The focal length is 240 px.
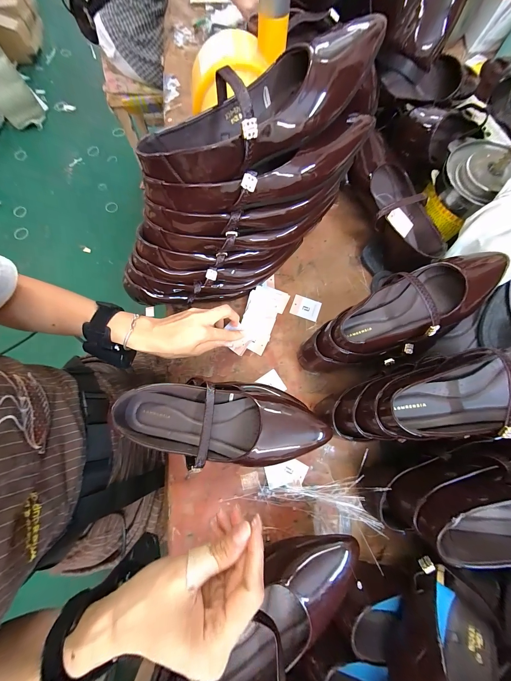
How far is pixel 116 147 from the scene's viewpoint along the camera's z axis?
140.3cm

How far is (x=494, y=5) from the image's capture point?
21.15 inches

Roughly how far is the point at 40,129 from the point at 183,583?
2.35 meters

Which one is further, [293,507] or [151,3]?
[151,3]

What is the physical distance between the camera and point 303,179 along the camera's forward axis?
26.7 centimetres

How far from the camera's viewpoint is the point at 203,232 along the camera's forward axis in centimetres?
30.0

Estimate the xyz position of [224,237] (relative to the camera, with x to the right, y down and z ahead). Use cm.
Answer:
(-4.0, -13.2, 30.3)

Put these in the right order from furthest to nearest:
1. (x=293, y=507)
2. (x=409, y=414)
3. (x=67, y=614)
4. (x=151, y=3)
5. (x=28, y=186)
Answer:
(x=28, y=186)
(x=151, y=3)
(x=293, y=507)
(x=409, y=414)
(x=67, y=614)

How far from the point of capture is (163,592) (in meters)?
0.17

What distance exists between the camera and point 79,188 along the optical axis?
1.39m

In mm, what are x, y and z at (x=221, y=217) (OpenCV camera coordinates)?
(-41, -145, 279)

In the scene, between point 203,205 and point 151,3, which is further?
point 151,3

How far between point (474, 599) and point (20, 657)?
467 mm

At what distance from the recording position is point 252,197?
0.896 feet

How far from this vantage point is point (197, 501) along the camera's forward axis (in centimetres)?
34.8

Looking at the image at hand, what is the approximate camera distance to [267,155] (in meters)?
0.25

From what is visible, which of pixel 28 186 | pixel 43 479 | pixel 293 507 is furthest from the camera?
pixel 28 186

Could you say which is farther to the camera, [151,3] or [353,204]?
[151,3]

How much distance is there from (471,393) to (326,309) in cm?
23.2

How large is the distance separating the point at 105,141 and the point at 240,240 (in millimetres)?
1745

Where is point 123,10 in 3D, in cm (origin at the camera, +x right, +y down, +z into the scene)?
(-37.3, -93.6, 67.0)

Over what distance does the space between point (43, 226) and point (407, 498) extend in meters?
2.02

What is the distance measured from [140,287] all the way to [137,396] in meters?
0.16
